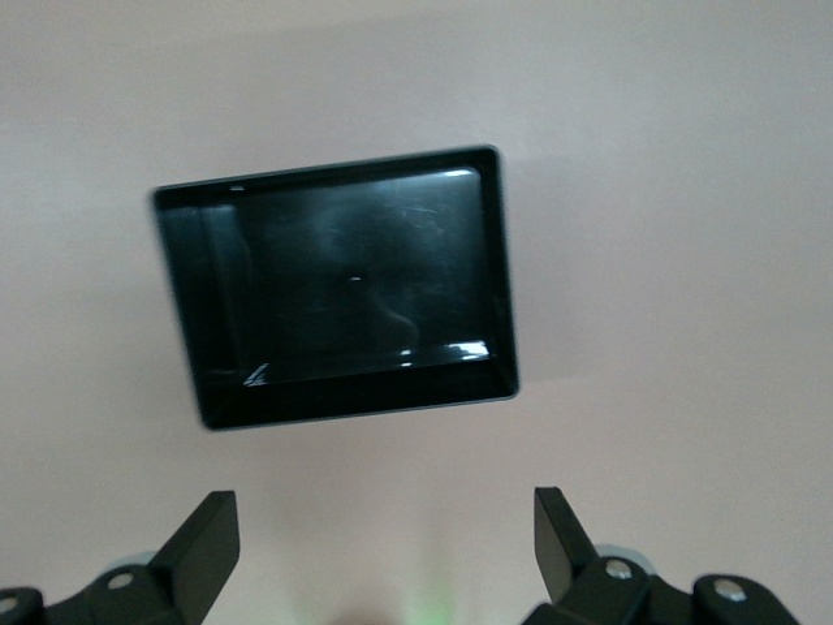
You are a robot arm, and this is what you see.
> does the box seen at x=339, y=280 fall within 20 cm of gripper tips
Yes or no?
no
